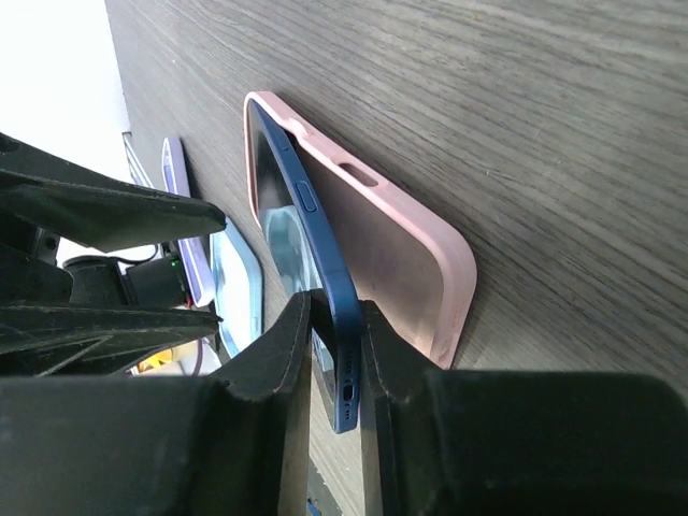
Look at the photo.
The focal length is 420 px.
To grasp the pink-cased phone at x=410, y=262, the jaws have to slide right.
